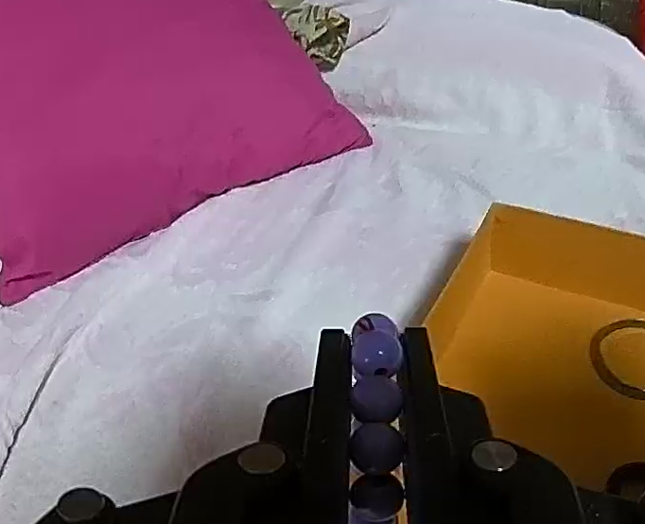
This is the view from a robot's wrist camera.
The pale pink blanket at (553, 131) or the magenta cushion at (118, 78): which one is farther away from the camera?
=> The pale pink blanket.
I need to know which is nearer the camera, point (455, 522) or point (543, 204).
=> Point (455, 522).
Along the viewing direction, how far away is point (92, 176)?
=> 451 millimeters.
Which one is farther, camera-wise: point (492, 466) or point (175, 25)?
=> Point (175, 25).
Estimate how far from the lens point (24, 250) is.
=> 439 millimeters.
